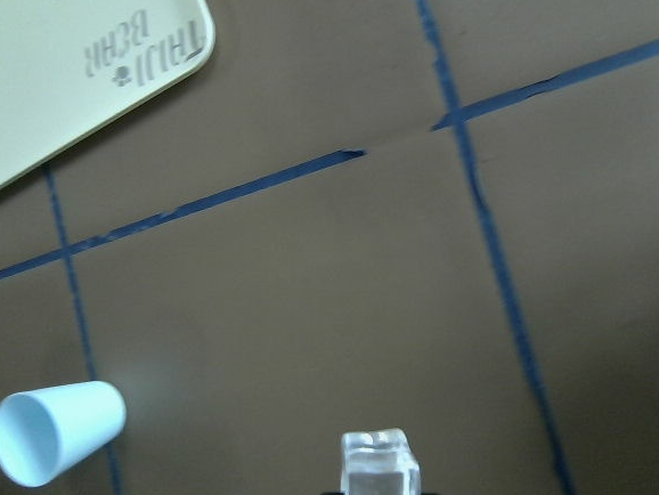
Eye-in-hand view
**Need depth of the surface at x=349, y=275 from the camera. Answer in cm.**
41.5

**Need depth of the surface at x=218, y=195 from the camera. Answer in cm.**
45.8

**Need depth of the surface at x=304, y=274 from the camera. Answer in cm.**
42.9

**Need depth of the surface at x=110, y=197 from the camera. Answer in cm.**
50.1

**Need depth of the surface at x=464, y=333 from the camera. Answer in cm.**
38.3

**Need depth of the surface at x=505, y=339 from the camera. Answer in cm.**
37.3

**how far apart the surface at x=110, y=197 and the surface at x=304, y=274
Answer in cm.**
21.2

